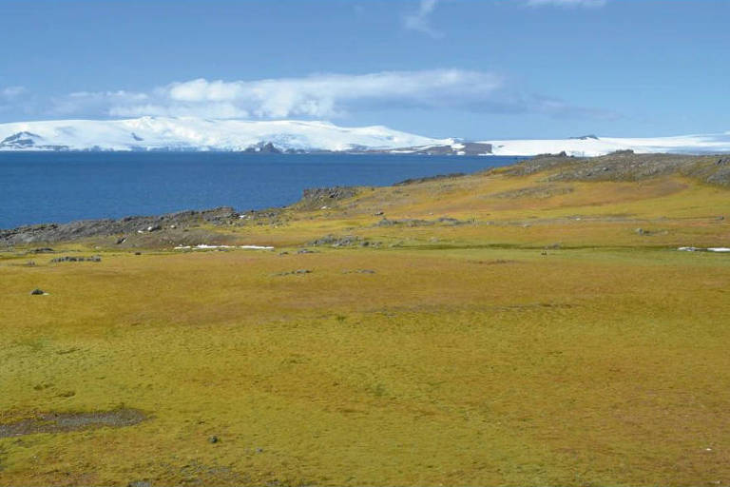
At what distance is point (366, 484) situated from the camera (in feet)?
64.4

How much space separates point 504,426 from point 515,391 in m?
4.03

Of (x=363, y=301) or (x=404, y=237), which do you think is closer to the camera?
(x=363, y=301)

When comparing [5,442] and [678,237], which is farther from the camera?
[678,237]

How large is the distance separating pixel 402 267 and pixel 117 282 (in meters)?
19.1

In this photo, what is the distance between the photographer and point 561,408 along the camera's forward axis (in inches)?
1020

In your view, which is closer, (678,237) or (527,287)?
(527,287)

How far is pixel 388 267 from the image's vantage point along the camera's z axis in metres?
54.0

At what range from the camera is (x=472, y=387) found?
93.1ft

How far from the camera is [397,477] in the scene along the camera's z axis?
1994 cm

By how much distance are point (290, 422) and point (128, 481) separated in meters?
5.96

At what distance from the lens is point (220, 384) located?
1152 inches

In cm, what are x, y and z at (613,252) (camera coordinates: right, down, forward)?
(1978, 72, 6147)

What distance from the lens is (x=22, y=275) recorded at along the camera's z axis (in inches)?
2007

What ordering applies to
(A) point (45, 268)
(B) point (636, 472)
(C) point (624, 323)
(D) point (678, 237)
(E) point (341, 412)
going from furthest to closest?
1. (D) point (678, 237)
2. (A) point (45, 268)
3. (C) point (624, 323)
4. (E) point (341, 412)
5. (B) point (636, 472)

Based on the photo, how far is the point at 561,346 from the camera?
34.2 m

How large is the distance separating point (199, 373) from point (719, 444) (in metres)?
18.9

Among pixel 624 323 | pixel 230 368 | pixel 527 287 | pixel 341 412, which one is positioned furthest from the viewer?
pixel 527 287

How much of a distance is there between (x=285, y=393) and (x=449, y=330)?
11.6 meters

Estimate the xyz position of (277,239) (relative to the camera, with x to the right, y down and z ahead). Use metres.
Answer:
(-8.89, -0.43, 78.12)

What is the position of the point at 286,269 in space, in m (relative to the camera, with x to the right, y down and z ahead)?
(-5.48, 1.83, 53.97)

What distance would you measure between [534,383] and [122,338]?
19.5 metres

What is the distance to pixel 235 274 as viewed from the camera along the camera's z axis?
173 ft
